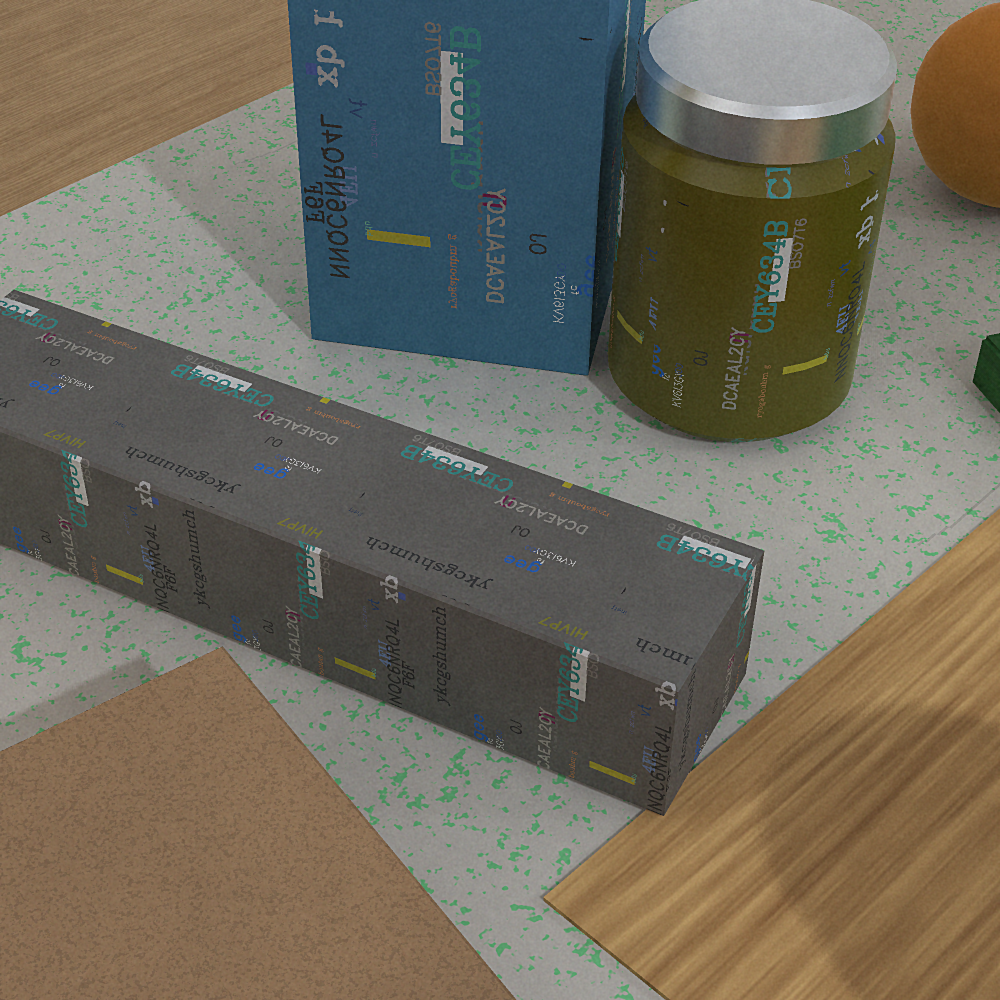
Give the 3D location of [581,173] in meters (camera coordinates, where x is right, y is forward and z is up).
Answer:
(0.019, 0.421, 0.078)

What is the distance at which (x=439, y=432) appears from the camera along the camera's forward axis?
1.454 feet

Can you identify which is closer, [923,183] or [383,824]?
[383,824]

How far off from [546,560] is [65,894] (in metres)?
0.113

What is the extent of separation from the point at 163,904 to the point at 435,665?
0.084 m

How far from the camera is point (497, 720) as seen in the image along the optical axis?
1.174 ft

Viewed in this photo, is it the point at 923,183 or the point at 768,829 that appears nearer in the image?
the point at 768,829

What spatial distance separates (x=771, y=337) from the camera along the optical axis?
16.27 inches

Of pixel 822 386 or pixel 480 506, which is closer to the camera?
pixel 480 506

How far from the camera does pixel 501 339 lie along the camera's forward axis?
45.8cm

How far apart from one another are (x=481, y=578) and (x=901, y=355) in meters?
0.173

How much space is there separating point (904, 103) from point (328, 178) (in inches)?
8.87

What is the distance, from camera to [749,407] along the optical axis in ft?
1.400

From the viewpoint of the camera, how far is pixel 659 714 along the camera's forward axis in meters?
0.333

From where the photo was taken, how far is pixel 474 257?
0.443 metres

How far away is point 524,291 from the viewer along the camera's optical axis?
44.7cm

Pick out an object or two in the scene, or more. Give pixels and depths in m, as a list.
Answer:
- jar [749,214]: 0.391 m

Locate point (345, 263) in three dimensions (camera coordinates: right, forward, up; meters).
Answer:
(-0.039, 0.452, 0.060)
